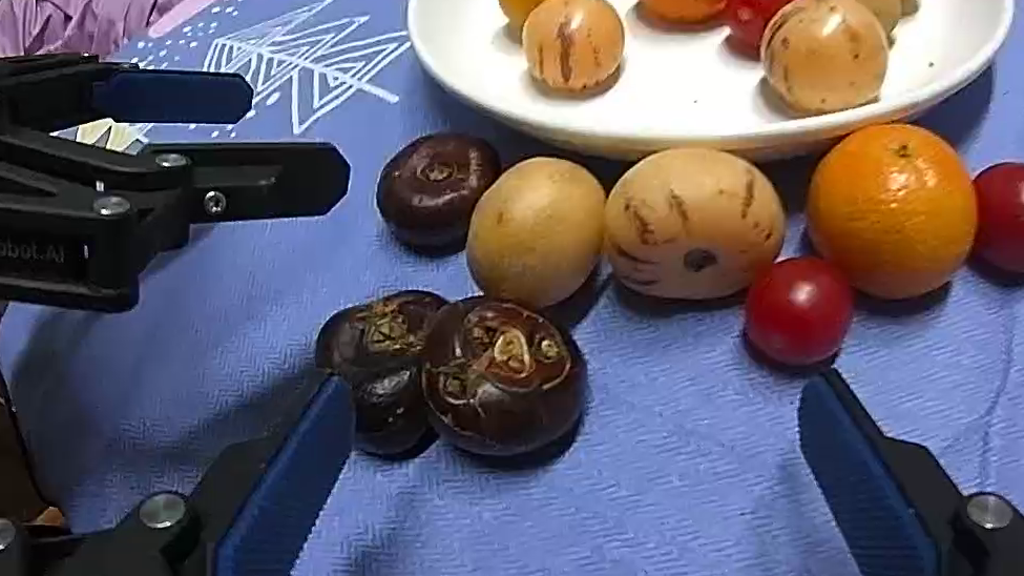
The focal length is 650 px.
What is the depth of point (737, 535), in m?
0.129
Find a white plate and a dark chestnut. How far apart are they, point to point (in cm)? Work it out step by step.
White plate: pixel (685, 88), depth ≈ 23.0 cm
Dark chestnut: pixel (504, 373), depth ≈ 13.9 cm
Gap in the image plane ≈ 9.8 cm
Depth gap = 23.0 - 13.9 = 9.1 cm
Distance = √(gap in the image plane² + depth gap²) = √(9.8² + 9.1²) = 13.4 cm
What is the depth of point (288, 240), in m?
0.222
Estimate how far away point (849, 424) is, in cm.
9.3
